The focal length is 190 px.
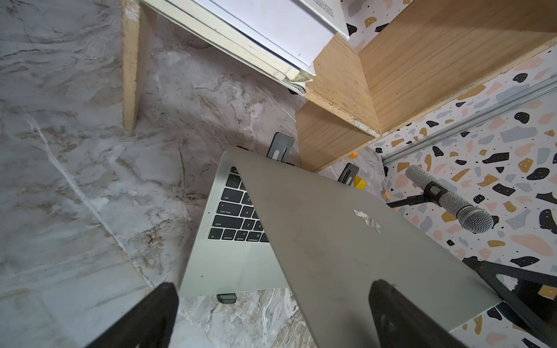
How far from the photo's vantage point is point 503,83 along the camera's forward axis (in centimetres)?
57.0

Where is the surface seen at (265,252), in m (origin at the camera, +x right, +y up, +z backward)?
(-0.016, -0.107, -0.316)

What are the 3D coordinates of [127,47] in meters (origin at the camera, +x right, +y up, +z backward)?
(-0.149, 0.127, -0.197)

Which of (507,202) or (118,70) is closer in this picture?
(118,70)

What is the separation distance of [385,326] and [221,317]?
296mm

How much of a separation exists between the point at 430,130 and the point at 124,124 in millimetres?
950

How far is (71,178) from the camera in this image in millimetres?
257

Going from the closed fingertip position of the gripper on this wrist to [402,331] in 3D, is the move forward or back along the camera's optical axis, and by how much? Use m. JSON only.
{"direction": "back", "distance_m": 0.022}

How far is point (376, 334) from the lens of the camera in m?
0.095

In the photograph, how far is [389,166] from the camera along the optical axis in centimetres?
88.6

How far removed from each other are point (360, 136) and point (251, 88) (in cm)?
29.4

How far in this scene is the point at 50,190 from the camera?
24.2 centimetres

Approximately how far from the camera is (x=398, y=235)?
251 millimetres

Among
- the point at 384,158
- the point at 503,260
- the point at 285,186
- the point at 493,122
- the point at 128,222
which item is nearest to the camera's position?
the point at 285,186

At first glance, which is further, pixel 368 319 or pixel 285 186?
pixel 285 186

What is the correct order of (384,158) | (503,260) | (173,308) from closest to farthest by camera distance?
(173,308), (503,260), (384,158)

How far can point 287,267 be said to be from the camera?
111 mm

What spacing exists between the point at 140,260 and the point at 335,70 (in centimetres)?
39.9

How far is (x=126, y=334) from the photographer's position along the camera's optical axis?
0.205 ft

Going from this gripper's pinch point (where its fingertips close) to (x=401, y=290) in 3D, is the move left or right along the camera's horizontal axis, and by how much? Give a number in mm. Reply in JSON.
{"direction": "right", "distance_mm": 92}

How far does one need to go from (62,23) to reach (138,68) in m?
0.222

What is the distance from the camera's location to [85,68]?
0.306m

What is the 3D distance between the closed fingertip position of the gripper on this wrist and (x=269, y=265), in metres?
0.251

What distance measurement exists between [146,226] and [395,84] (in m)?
0.463

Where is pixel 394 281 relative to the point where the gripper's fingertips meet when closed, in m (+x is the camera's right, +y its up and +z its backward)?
(0.091, -0.021, -0.054)

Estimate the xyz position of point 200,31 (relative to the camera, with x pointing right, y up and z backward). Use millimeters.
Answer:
(-62, 116, -161)

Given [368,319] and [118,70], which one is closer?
[368,319]
